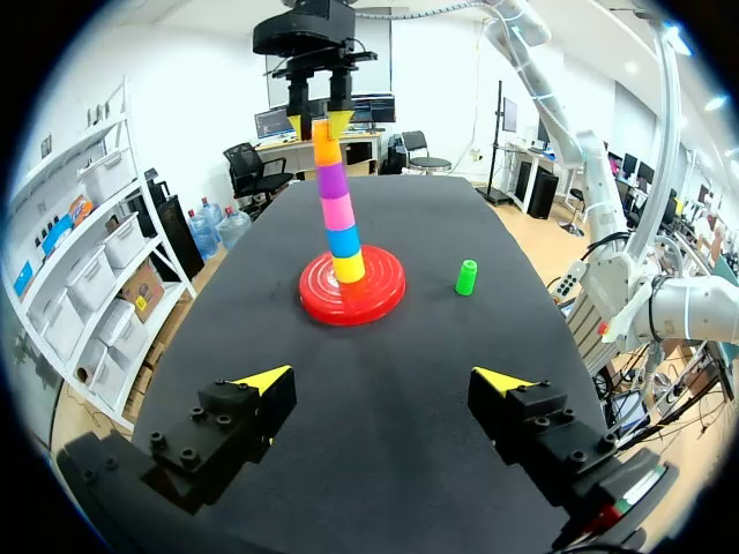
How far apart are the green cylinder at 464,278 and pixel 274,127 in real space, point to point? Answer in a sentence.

The direct distance between the green cylinder at 464,278 and pixel 274,127 works out to 3307mm.

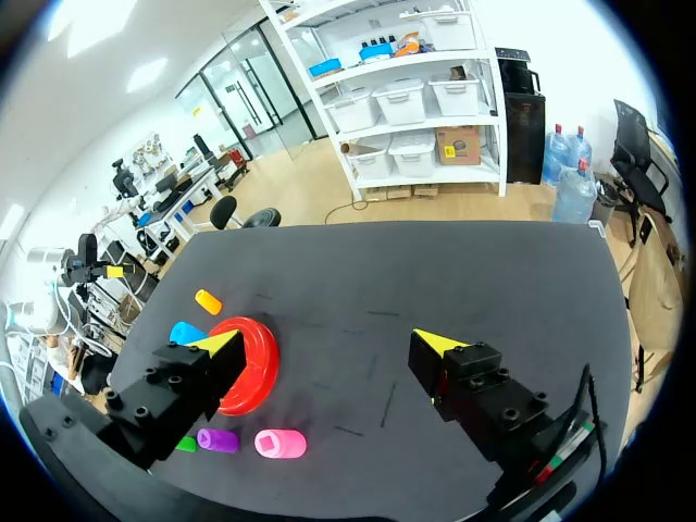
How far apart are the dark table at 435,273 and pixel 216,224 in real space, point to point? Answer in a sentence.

The direct distance between the dark table at 435,273 and pixel 216,224 works out to 1363mm.

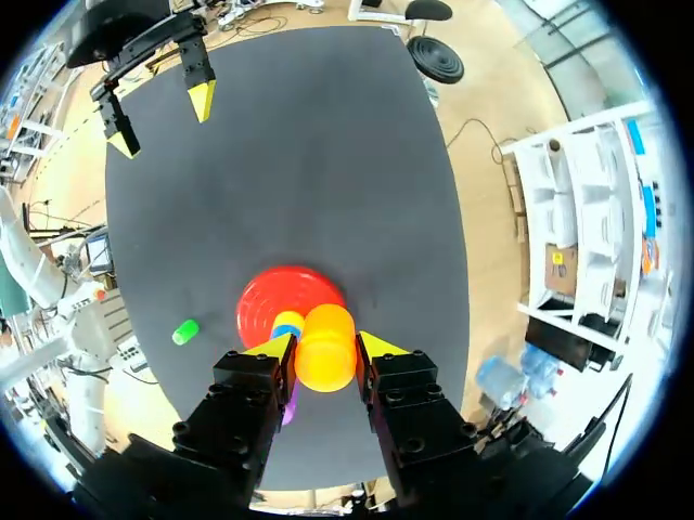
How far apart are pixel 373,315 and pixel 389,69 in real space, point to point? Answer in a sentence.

The direct distance between pixel 373,315 and pixel 389,69 works out to 443mm.

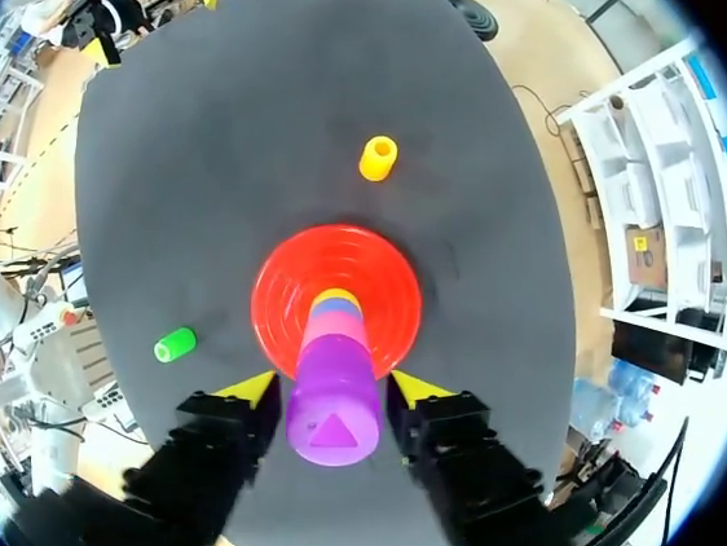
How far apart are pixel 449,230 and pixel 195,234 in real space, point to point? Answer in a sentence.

The direct distance between pixel 449,230 and pixel 195,234 works out to 278mm.

